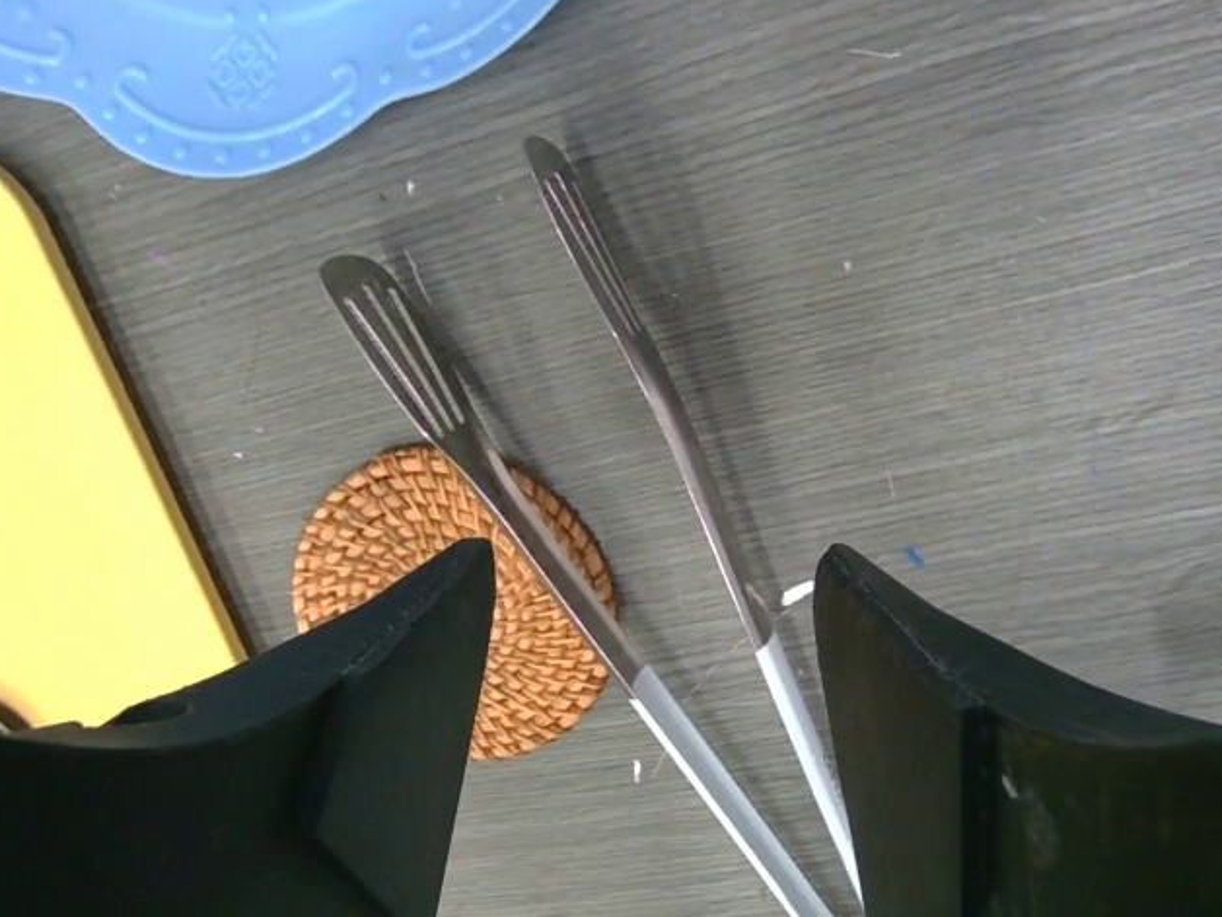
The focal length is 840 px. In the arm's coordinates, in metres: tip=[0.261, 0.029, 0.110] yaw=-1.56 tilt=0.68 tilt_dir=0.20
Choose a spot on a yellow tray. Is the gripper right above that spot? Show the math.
Yellow tray: pixel (12, 509)
Going straight down, the gripper lands at: (704, 452)
Error right in the image ≈ -0.234 m
Error up in the image ≈ -0.025 m
Image right, in the arm's axes = (cos(yaw), sin(yaw)) = (cos(-1.56), sin(-1.56)) = (0.011, -1.000)
Image up, in the arm's axes = (-sin(yaw), cos(yaw)) = (1.000, 0.011)
Move = error right · image right + error up · image up = -0.234 · (0.011, -1.000) + (-0.025) · (1.000, 0.011) = (-0.028, 0.234) m
Target = tip + move = (0.261, 0.029) + (-0.028, 0.234) = (0.233, 0.263) m
Distance to move = √((-0.028)² + 0.234²) = 0.236 m
Lined up (within 0.02 m)? 0.236 ≥ 0.02, so no
